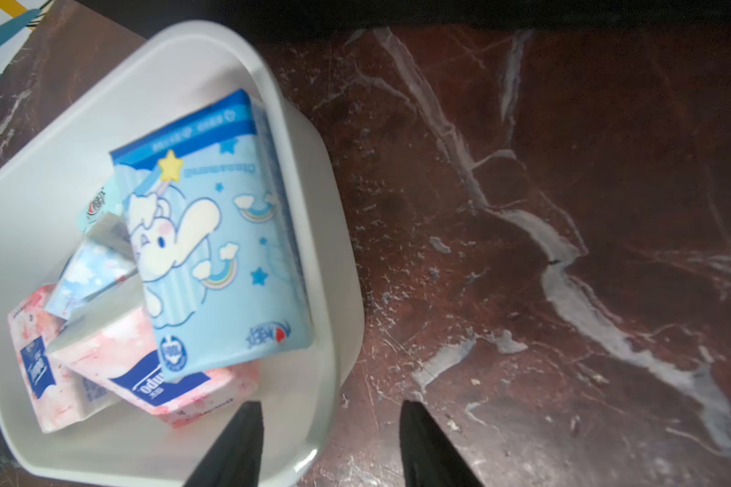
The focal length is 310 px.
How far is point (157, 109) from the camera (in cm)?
15.0
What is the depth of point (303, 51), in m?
0.167
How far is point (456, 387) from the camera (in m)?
0.138
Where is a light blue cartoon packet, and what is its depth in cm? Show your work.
Position in the image: (198, 178)
Opposite edges: (134, 252), (289, 214)
Apparent size = sqrt((289 - 134)^2 + (252 - 214)^2) = 160 px
True size ≈ 5.1 cm
Distance = focal length * true size / apparent size = 310 * 5.1 / 160 = 9.9 cm
